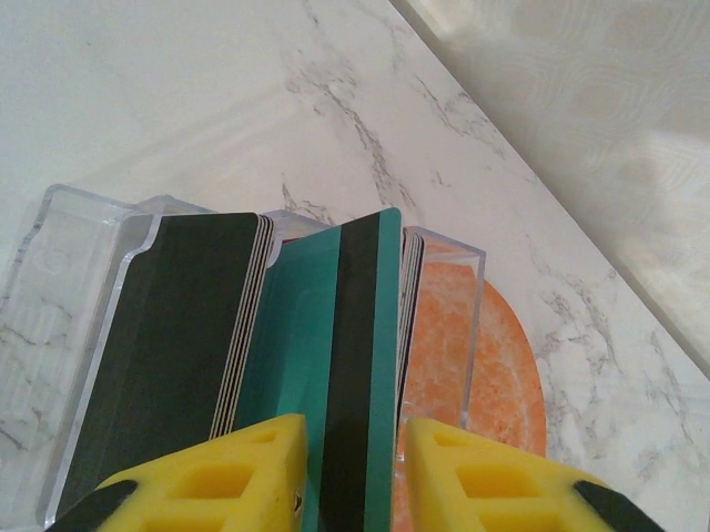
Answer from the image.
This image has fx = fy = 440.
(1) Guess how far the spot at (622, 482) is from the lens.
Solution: around 333 mm
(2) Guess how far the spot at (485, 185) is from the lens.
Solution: around 269 mm
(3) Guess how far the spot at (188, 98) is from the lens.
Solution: around 171 mm
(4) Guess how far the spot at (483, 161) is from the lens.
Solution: around 270 mm
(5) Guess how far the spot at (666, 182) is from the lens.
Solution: around 269 mm
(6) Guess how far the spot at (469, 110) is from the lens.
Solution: around 267 mm
